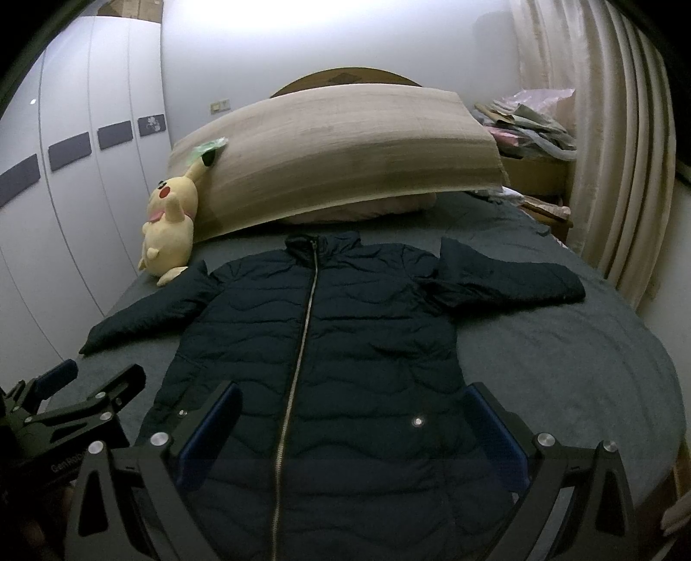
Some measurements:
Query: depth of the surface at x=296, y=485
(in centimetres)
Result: 21.8
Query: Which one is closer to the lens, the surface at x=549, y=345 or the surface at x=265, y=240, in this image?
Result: surface at x=549, y=345
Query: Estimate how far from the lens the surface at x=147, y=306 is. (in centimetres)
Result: 45.6
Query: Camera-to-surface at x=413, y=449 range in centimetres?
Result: 24.6
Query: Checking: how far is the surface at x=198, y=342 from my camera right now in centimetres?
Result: 39.8
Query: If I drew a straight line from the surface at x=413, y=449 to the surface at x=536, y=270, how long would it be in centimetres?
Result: 46.7
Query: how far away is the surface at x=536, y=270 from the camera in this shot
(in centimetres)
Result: 47.2
